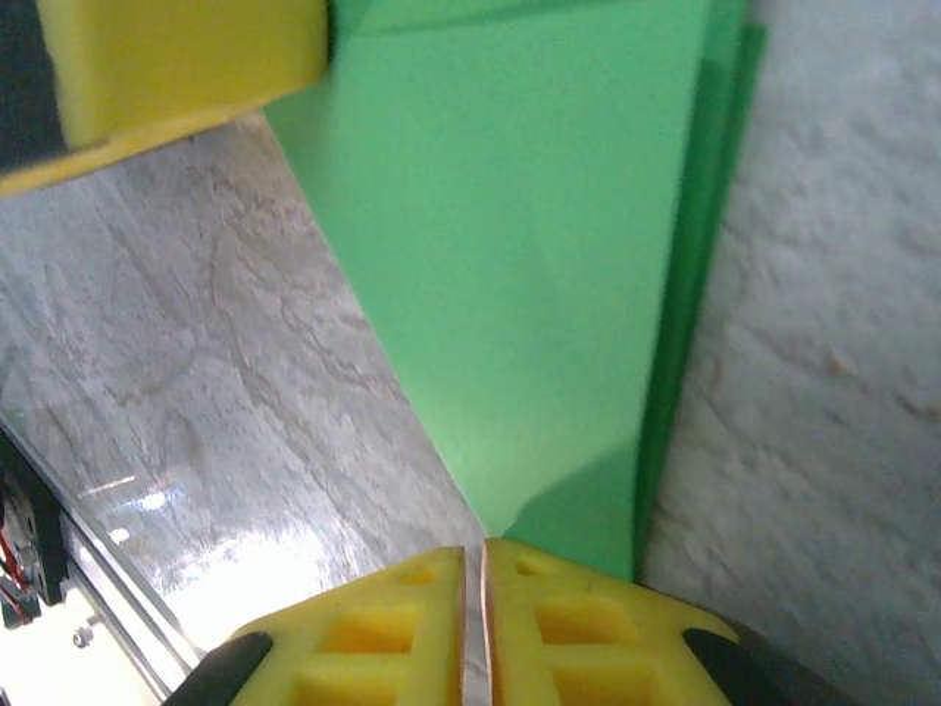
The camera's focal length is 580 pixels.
which direction should the robot hand go, and how much, to face the green paper at (485,153) straight on
(Unit: cm)

0.1 to the right / 6.4 up

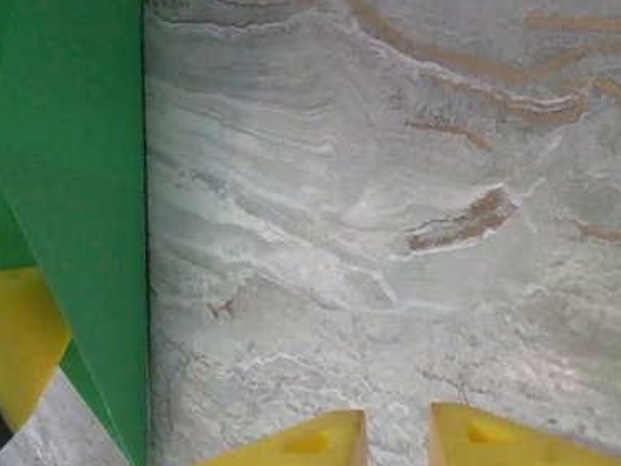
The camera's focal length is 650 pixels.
which direction should the robot hand go, and how much, to face the green paper at (50,134) straight on
(Unit: cm)

8.0 to the left / 2.1 up

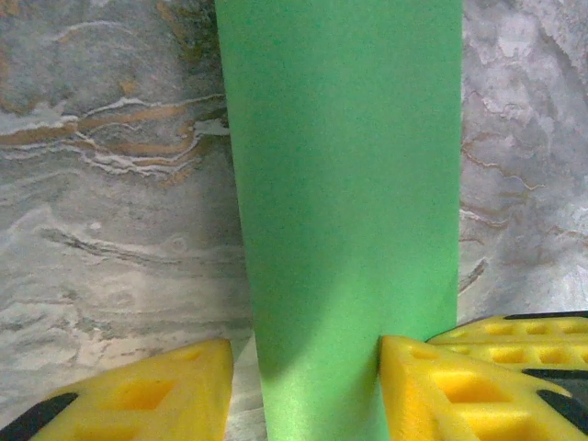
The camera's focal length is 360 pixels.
which direction should the robot hand go, and how much, to face the green paper at (344,87) straight on
(Unit: cm)

0.8 to the right / 6.5 up

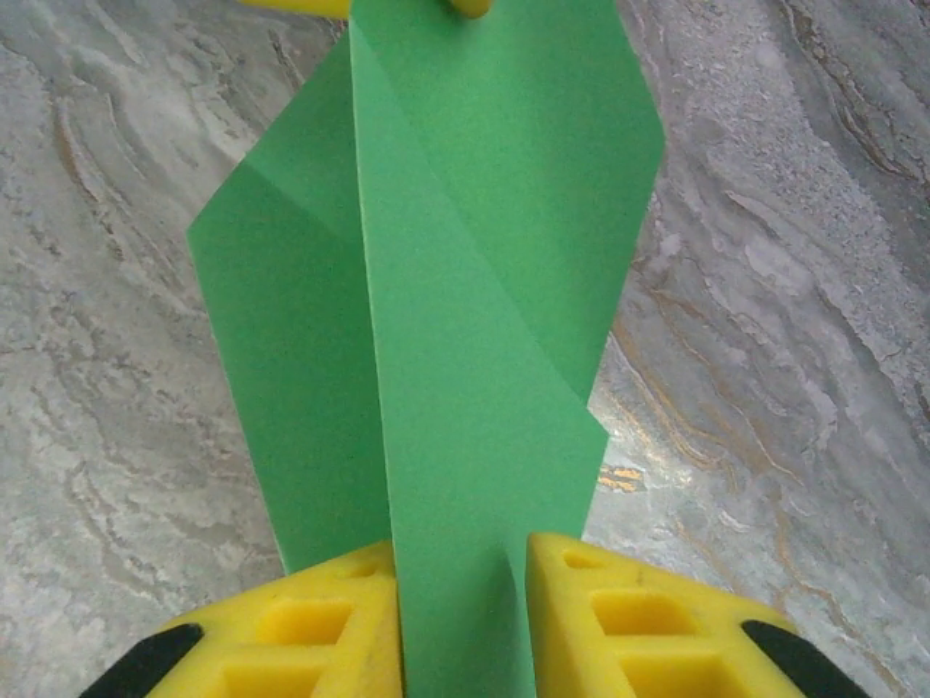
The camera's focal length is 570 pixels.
which direction should the robot hand go, and how much, to face the paper at (414,253) straight on
(Unit: cm)

0.9 to the left / 4.8 up

